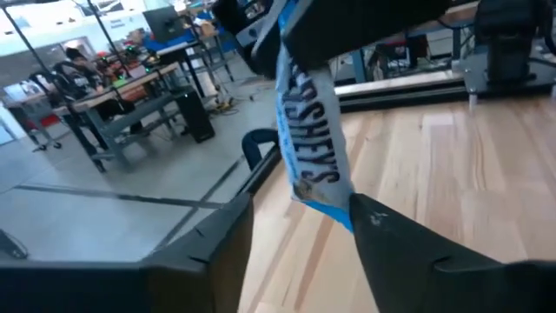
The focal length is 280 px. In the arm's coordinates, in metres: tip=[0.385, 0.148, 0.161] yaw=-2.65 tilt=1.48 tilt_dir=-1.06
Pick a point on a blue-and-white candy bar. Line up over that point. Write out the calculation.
Blue-and-white candy bar: pixel (310, 149)
Spot straight below the gripper: below the image
Error right in the image ≈ 0.008 m
Error up in the image ≈ 0.008 m
Image right, in the arm's axes = (cos(yaw), sin(yaw)) = (cos(-2.65), sin(-2.65)) = (-0.882, -0.472)
Image up, in the arm's axes = (-sin(yaw), cos(yaw)) = (0.472, -0.882)
Move = error right × image right + error up × image up = 0.008 × (-0.882, -0.472) + 0.008 × (0.472, -0.882) = (-0.003, -0.011) m
Target = tip + move = (0.385, 0.148) + (-0.003, -0.011) = (0.382, 0.137) m
Length of the move = √((-0.003)² + (-0.011)²) = 0.011 m
Lined up before the move (within 0.02 m)? 0.011 < 0.02, so yes
